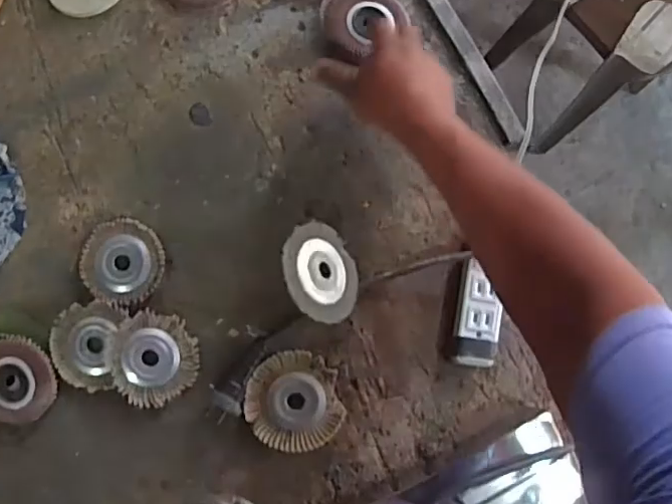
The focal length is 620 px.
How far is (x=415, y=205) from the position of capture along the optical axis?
616mm

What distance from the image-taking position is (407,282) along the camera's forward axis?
0.607m

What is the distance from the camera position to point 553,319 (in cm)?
37.8

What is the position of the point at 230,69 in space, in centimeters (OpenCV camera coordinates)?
(-10.7, -18.8, 61.3)

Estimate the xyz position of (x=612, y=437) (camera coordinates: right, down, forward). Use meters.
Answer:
(0.142, 0.095, 0.283)

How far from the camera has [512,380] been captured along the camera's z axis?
23.58 inches

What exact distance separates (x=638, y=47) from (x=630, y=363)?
110.3cm

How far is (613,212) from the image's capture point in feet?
4.930

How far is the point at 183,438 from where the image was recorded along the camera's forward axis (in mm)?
546

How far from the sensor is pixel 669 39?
47.23 inches

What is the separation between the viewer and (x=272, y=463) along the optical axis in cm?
55.3

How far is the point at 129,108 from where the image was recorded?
0.591 m

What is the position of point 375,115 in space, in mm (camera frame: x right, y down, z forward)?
(34, -114, 512)
